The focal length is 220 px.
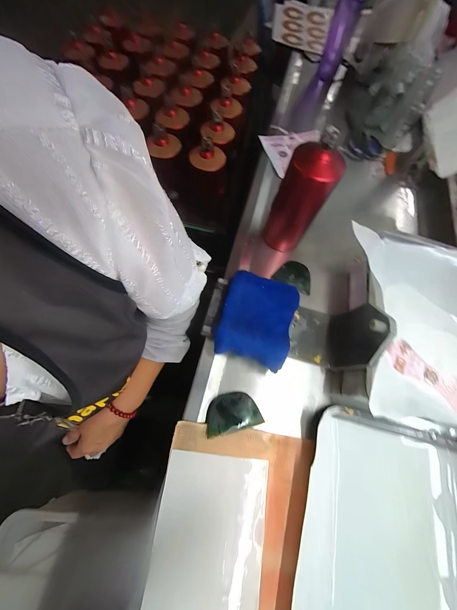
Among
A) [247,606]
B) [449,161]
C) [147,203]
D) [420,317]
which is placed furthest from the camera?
[449,161]

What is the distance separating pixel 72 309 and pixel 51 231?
6.4 cm

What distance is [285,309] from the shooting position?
1.223 ft

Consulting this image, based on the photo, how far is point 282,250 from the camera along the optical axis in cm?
46.5

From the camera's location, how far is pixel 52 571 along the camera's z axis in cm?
58.7

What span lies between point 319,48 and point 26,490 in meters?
1.860

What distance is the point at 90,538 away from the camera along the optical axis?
65.1cm

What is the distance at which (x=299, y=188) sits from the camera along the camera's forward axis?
35.3cm

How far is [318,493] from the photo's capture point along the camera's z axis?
0.336 meters

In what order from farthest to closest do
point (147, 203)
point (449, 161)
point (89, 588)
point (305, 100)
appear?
point (305, 100) > point (89, 588) > point (449, 161) > point (147, 203)

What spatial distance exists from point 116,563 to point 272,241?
3.206 ft

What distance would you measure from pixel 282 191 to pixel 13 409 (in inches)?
17.49

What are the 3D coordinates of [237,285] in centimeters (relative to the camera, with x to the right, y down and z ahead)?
(1.6, -3.4, 38.0)

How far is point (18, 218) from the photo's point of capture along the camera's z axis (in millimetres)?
106

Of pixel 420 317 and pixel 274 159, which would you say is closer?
pixel 420 317

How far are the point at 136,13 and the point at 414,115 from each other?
860 millimetres

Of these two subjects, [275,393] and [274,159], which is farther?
[274,159]

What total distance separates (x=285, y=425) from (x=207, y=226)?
0.534 m

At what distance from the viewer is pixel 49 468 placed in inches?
32.01

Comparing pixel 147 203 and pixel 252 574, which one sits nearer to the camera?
pixel 147 203

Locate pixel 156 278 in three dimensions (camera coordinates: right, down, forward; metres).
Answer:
(-0.066, -0.024, 0.197)

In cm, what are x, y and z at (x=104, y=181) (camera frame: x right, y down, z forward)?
(-6.6, -6.5, 11.4)

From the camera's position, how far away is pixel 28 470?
795mm
